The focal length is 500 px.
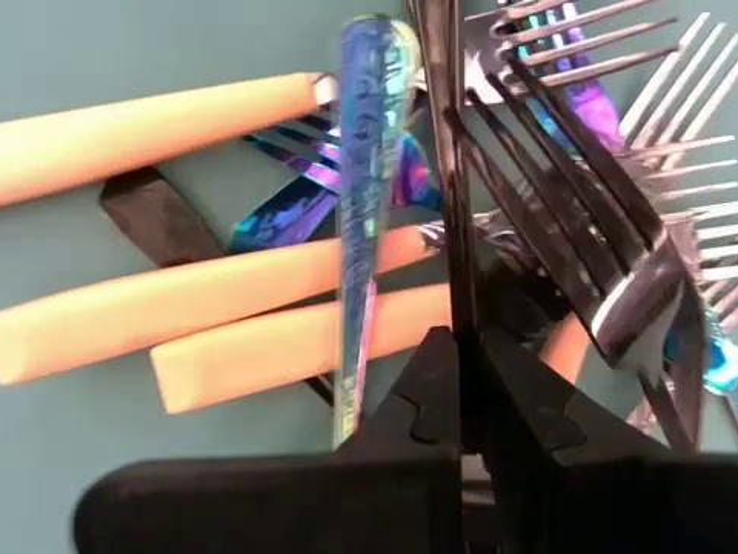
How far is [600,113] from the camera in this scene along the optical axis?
144 millimetres

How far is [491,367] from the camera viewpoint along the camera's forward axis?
0.084m

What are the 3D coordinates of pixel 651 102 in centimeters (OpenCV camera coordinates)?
(9.0, -5.6, 15.2)

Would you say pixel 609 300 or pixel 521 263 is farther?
pixel 521 263

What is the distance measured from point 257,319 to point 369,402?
4.3cm

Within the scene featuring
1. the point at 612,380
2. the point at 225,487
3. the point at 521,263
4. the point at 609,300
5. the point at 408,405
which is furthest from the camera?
the point at 612,380

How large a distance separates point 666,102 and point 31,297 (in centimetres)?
19.7

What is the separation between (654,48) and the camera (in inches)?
5.97

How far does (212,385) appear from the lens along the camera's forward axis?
0.126 metres

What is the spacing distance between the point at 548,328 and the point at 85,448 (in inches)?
5.28

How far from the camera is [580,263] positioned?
0.386 feet

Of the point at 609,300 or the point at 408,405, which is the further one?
the point at 609,300

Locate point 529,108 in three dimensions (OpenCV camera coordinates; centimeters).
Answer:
(4.5, -4.7, 13.6)

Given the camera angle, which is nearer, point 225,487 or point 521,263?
point 225,487

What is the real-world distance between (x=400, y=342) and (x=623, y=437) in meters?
0.078

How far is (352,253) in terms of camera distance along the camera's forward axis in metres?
0.124

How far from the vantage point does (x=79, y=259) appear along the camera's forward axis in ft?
0.468

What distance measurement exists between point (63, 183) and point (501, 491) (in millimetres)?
123

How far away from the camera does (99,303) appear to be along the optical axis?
0.124 m

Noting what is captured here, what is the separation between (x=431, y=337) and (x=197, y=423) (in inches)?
3.33

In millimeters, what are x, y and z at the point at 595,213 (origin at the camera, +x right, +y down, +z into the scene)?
(57, -16, 121)

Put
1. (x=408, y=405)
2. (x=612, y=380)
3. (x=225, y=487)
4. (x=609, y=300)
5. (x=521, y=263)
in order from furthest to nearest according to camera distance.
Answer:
(x=612, y=380) → (x=521, y=263) → (x=609, y=300) → (x=408, y=405) → (x=225, y=487)

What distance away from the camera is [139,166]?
0.132 meters
